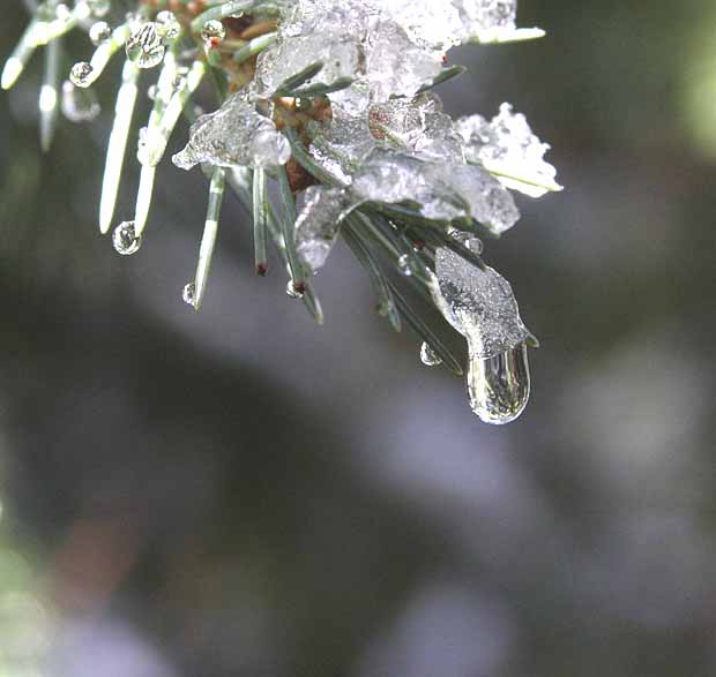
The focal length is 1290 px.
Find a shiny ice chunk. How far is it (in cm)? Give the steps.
Position in the image: (486, 335)
Edges: (449, 249), (514, 418)
Apparent size = √((514 - 449)² + (418 - 249)²) = 181 px
Actual size ≈ 1.7 cm
Distance = focal length × actual size / apparent size = 1290 × 1.7 / 181 = 12.1 cm
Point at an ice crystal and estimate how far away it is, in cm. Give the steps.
Position in the image: (437, 189)
Edges: (360, 170), (519, 211)
Apparent size = √((519 - 360)² + (211 - 170)²) = 164 px
Actual size ≈ 1.3 cm
Distance = focal length × actual size / apparent size = 1290 × 1.3 / 164 = 10.2 cm
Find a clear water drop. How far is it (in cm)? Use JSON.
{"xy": [499, 385], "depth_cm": 12.1}
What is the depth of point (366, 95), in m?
0.114
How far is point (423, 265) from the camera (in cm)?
11.7
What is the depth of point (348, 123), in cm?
11.7
